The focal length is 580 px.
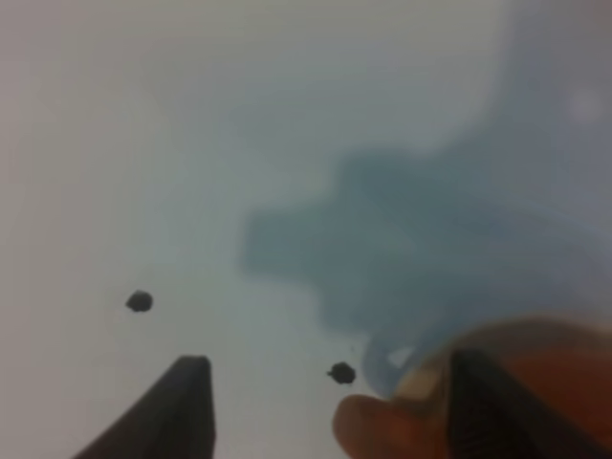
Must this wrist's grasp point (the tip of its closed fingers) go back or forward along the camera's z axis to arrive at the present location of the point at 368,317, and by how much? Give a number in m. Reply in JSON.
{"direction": "forward", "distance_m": 0.086}

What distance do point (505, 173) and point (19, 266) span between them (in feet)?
0.583

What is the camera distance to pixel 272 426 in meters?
0.205

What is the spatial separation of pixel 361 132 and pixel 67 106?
0.109m

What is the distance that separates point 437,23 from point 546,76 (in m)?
0.043

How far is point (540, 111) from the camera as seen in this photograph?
8.22 inches

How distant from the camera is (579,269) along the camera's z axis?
0.202 m

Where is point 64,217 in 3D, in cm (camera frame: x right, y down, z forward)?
(-8.9, -0.5, 21.4)

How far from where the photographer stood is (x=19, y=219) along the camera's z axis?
0.215 metres

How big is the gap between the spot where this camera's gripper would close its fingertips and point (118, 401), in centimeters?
4.0

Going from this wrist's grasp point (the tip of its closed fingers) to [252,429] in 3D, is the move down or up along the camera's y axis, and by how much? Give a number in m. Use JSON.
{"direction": "down", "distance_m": 0.040}

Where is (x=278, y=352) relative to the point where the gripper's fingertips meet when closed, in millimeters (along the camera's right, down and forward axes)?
(-13, 13, 87)

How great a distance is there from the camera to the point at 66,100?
0.714ft

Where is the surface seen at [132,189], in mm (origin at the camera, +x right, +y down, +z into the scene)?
(-64, -15, 214)

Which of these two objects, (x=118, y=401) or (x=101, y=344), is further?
(x=101, y=344)

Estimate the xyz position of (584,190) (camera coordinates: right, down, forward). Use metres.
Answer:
(0.097, -0.014, 0.205)

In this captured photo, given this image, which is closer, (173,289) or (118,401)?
(118,401)

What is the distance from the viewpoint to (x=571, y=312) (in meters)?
0.201

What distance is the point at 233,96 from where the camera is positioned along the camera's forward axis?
0.215 metres

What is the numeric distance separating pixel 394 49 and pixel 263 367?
12.4cm

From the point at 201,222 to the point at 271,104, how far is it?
0.050 metres

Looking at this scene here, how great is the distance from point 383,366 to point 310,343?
27 millimetres

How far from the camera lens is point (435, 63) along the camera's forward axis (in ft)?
0.697

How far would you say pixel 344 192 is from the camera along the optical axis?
210mm
